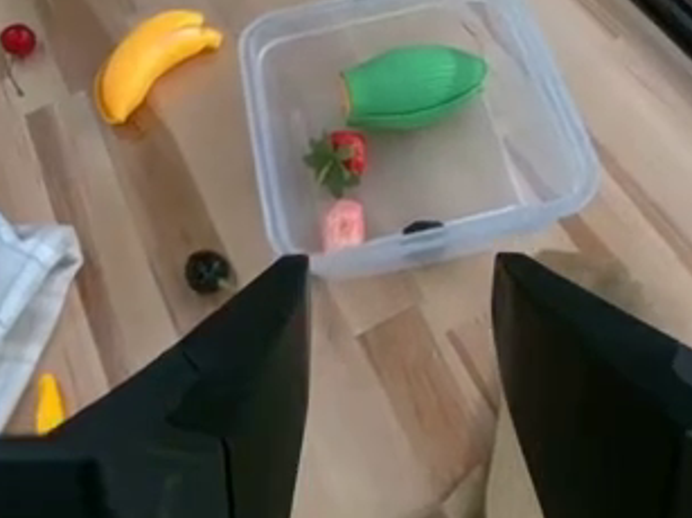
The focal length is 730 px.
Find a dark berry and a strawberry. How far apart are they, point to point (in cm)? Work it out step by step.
Dark berry: at (208, 269), depth ≈ 41.0 cm
Strawberry: at (334, 158), depth ≈ 42.5 cm
Gap across the image ≈ 9.4 cm
Depth gap = 42.5 − 41.0 = 1.5 cm
Straight-line distance = √(gap across the image² + depth gap²) = √(9.4² + 1.5²) = 9.5 cm
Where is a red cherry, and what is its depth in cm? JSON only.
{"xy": [19, 37], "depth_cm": 51.8}
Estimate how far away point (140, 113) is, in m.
0.49
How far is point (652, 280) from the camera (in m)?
0.40
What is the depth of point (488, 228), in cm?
37.5
